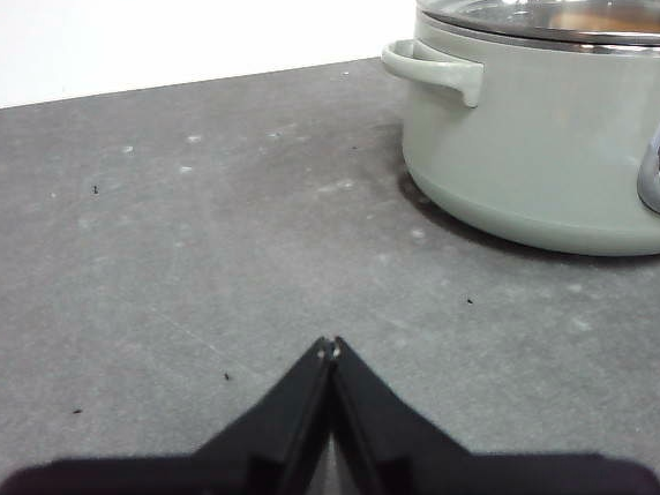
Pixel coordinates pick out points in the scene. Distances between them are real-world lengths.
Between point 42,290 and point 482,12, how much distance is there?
373 millimetres

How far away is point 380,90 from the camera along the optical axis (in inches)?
25.24

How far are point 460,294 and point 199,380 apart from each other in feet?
0.522

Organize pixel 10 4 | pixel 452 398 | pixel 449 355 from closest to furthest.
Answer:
pixel 452 398 < pixel 449 355 < pixel 10 4

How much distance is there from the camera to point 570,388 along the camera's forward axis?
257mm

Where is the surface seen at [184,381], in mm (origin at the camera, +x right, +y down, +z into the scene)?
(-75, 69, 270)

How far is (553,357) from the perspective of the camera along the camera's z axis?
0.898 ft

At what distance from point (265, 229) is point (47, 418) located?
0.187 m

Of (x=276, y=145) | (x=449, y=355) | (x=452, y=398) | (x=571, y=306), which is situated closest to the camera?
(x=452, y=398)

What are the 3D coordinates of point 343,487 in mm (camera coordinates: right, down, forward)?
(3, 51, 112)

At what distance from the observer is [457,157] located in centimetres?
33.1

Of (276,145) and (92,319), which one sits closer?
(92,319)

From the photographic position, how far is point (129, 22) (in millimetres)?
649

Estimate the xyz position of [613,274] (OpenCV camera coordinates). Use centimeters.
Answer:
(17.6, 1.7, 32.8)

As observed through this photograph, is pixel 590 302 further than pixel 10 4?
No

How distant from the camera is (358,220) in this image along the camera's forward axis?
0.392 m

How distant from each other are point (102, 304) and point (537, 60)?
0.932 feet

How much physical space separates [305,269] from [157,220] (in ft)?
0.441

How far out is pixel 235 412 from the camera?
25.2 cm

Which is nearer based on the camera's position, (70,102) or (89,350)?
(89,350)

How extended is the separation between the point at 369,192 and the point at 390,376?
0.647 ft

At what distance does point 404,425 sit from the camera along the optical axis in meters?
0.087

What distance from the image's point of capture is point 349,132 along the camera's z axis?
53.9cm
